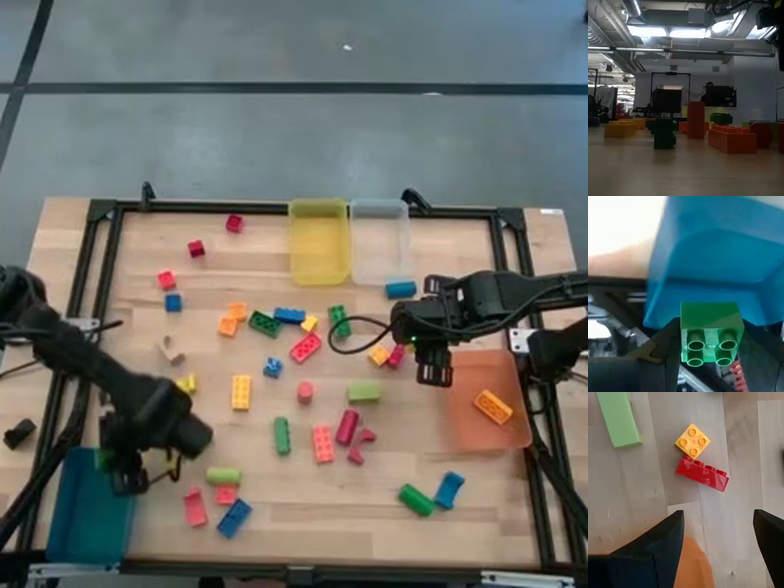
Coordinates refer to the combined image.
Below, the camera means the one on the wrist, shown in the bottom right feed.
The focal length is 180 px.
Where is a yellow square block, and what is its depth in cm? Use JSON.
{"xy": [692, 442], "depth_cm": 21.9}
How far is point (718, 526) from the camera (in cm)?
26.7
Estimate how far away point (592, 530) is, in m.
0.235
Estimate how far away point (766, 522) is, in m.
0.092
